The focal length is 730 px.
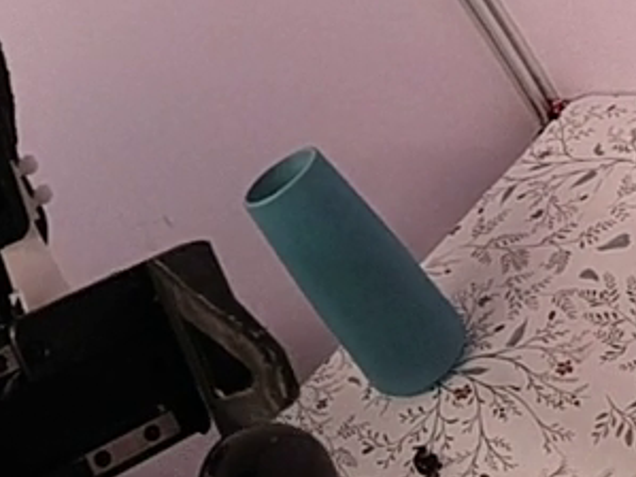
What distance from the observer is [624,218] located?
0.60 meters

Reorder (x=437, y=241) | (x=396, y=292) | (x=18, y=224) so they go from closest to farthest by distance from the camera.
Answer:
(x=18, y=224)
(x=396, y=292)
(x=437, y=241)

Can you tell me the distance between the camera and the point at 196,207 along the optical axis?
2.402 feet

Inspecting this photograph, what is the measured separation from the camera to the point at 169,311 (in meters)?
0.22

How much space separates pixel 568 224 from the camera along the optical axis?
64.7 cm

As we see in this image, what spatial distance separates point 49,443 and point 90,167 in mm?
503

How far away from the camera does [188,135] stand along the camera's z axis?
2.354 ft

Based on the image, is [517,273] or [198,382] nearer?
[198,382]

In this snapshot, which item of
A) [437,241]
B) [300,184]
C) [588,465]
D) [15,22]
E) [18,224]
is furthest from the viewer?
[437,241]

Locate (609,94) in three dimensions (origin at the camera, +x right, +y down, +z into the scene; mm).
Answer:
(334, -167, 779)

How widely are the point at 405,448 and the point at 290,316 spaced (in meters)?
0.26

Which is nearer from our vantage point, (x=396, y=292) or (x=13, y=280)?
(x=13, y=280)

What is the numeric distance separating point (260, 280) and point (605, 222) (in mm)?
357

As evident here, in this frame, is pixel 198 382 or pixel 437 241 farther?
pixel 437 241

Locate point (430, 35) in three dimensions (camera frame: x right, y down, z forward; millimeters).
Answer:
(131, -235, 813)

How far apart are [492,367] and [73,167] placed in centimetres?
43.0

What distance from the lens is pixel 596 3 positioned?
689 millimetres

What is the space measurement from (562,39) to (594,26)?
6.3 cm

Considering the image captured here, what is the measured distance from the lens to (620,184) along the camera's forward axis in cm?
64.0

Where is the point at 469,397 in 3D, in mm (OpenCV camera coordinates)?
(121, 125, 561)

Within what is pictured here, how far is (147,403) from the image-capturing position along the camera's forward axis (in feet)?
0.77

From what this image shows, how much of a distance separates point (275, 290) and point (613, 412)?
40.9cm

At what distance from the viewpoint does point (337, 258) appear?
546 millimetres
